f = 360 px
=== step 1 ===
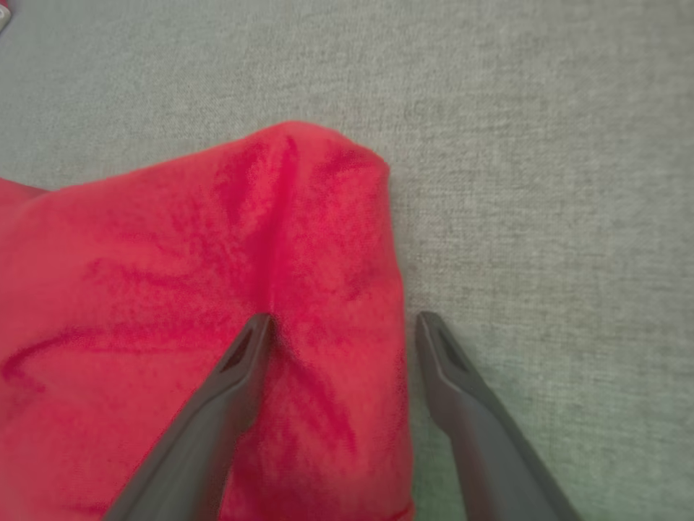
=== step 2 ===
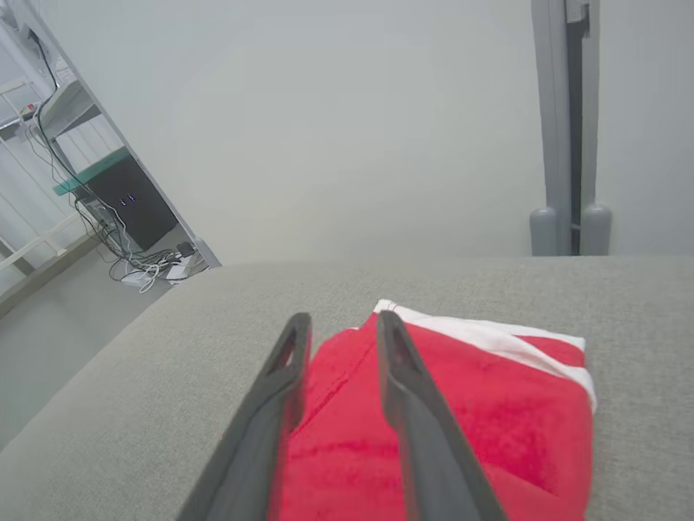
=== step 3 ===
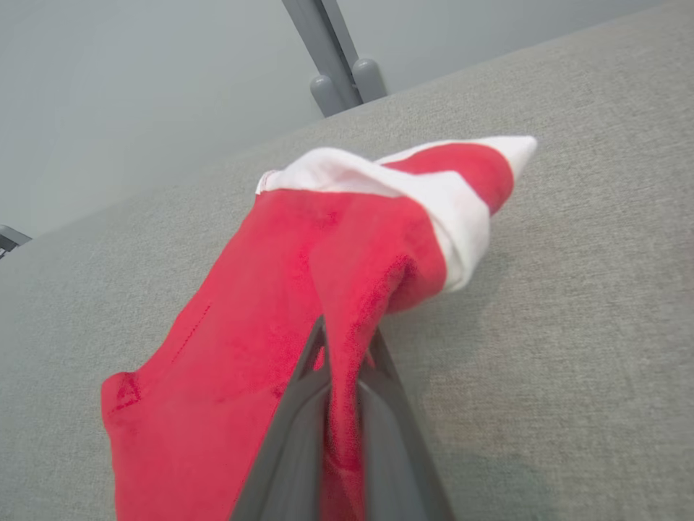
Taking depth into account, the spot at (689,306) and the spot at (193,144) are 0.76 metres apart.
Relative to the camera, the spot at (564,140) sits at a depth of 0.20 metres.
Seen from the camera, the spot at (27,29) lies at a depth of 0.52 metres.
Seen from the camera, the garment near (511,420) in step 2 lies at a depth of 0.17 metres.
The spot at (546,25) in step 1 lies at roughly 0.11 metres from the camera.
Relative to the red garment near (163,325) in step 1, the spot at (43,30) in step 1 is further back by 0.13 metres.
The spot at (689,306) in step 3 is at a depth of 0.13 metres.
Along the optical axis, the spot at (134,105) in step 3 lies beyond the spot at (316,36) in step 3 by 0.09 metres.
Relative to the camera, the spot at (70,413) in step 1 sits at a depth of 0.11 metres.
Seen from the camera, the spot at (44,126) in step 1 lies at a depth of 0.19 metres.
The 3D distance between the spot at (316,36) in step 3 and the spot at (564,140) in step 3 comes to 0.46 metres.
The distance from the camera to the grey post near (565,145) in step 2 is 0.53 metres.
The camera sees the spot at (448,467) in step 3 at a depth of 0.13 metres.
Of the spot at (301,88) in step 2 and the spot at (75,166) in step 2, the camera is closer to the spot at (301,88) in step 2.
